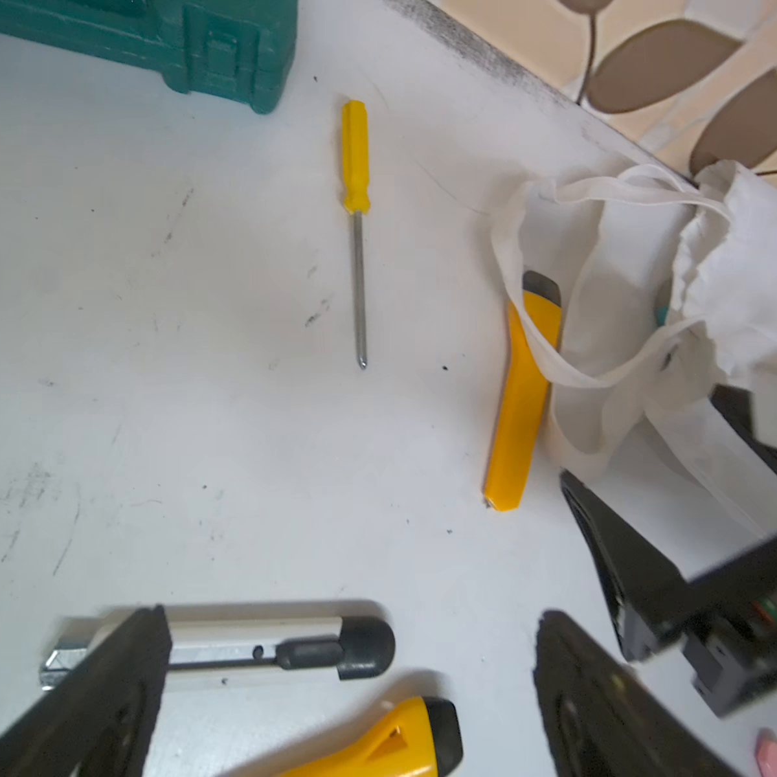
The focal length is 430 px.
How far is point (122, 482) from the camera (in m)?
0.216
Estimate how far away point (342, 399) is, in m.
0.259
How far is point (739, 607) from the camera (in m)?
0.155
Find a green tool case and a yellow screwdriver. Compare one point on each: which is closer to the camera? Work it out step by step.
Green tool case: at (221, 46), depth ≈ 22.9 cm
Yellow screwdriver: at (355, 144), depth ≈ 27.6 cm
Depths: 22.9 < 27.6
Closer: green tool case
